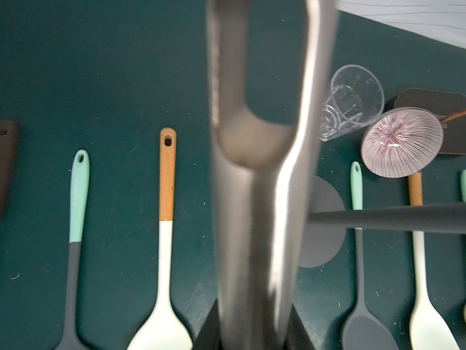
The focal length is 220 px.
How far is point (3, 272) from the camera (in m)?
0.26
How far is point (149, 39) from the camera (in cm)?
33.8
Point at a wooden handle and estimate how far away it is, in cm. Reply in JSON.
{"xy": [168, 134], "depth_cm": 31.4}
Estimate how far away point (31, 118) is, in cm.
29.0
